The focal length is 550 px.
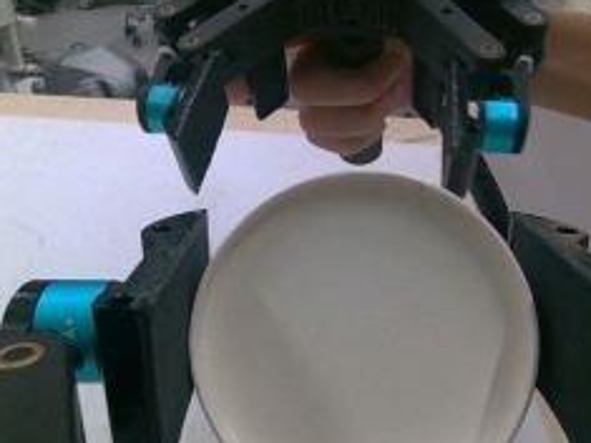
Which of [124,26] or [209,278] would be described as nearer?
[209,278]

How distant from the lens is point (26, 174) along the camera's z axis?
45.9cm

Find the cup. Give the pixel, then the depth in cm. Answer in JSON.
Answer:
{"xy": [363, 346], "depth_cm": 8.6}

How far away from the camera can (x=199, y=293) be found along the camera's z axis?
90 mm

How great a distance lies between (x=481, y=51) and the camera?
0.167m

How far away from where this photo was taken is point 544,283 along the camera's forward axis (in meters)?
0.093

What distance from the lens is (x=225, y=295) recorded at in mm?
90

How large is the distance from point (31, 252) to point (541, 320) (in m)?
0.348

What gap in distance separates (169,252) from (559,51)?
293mm

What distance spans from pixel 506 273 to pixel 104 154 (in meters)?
0.466

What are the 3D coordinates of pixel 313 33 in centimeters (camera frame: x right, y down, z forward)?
(0.7, -7.0, 20.8)

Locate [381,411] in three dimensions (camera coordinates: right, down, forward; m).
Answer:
(0.013, 0.030, 0.083)

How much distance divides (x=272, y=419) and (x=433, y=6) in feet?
0.490

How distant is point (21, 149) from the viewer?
49.9 centimetres

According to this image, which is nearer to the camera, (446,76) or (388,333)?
(388,333)

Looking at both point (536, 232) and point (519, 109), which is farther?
point (519, 109)

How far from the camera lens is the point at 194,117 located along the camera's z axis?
172 mm

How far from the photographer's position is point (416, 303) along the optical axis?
89 mm
